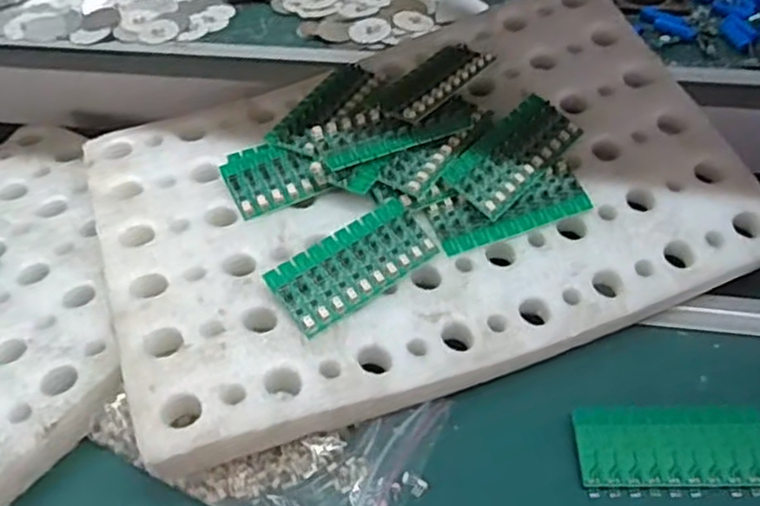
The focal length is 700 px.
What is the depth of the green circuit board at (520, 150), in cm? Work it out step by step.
Edges: (556, 108), (465, 200)
Actual span: about 11.7 cm
Span in pixels = sqrt((556 - 465)^2 + (200 - 108)^2) = 129 px
Distance = focal length * actual span / span in pixels = 700 * 11.7 / 129 = 63.5 cm
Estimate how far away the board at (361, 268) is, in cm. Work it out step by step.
Edges: (283, 307), (423, 225)
Actual span: about 13.0 cm
Span in pixels = sqrt((423 - 283)^2 + (307 - 225)^2) = 162 px
Distance = focal length * actual span / span in pixels = 700 * 13.0 / 162 = 56.2 cm
